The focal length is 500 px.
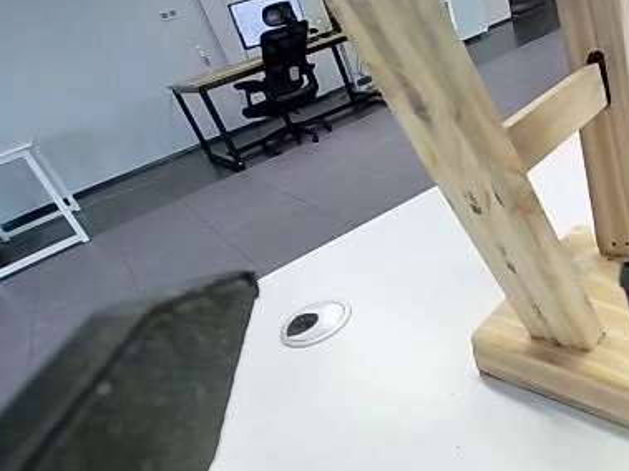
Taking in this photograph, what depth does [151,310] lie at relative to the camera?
0.238ft

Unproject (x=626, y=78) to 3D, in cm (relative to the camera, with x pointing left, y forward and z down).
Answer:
(-15.4, 23.2, -7.8)

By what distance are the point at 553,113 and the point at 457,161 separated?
5.8 cm

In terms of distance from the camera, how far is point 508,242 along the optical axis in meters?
0.220

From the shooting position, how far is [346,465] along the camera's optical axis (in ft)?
0.905

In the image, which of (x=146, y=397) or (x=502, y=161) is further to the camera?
(x=502, y=161)

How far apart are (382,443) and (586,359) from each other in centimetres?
12.3

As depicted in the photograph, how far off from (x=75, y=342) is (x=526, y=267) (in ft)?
0.663

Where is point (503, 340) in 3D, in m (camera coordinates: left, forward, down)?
(-0.105, 0.265, 0.059)

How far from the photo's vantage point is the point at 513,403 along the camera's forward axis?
0.865 feet

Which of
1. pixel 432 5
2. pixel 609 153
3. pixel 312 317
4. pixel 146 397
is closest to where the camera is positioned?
pixel 146 397

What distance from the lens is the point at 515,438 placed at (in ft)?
0.803

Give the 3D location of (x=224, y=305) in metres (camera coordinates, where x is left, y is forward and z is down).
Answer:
(0.015, 0.091, 0.012)

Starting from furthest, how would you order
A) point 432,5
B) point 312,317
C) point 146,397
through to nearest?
point 312,317, point 432,5, point 146,397

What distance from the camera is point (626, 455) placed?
212 mm

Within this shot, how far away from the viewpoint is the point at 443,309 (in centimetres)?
37.2

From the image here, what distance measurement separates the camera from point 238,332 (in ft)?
0.311

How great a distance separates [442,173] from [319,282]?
26.5 centimetres

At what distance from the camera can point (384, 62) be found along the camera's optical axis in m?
0.197

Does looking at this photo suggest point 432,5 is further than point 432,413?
No

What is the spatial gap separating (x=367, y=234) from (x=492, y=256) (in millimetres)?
284

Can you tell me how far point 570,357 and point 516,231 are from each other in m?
0.078
